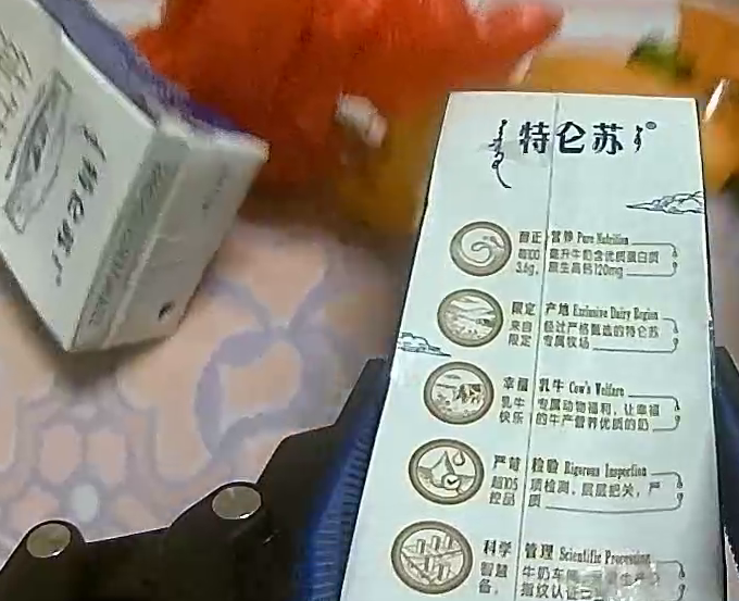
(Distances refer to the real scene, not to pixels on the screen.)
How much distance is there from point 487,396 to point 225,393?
0.256 ft

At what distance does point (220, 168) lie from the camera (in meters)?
0.14

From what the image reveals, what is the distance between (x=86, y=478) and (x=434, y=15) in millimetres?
134

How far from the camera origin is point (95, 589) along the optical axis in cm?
7.8

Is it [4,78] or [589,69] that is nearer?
[4,78]

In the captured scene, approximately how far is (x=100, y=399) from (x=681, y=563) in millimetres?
134

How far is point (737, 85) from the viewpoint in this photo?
0.19 metres

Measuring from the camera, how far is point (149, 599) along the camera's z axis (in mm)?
77

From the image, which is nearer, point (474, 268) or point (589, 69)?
point (474, 268)

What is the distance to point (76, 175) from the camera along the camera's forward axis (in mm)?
135

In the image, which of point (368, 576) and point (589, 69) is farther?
point (589, 69)

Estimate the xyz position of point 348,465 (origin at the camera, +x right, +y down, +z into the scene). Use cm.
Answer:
(-0.4, 2.4, 9.8)

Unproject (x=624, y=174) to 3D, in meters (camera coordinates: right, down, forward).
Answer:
(0.049, -0.024, 0.121)

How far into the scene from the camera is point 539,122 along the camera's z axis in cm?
13.1

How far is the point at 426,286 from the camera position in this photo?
120 mm

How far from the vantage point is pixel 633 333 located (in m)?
0.11

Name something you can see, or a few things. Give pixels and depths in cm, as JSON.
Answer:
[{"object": "crumpled red plastic bag", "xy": [323, 29], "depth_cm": 13.9}]

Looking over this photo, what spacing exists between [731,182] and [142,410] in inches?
7.95
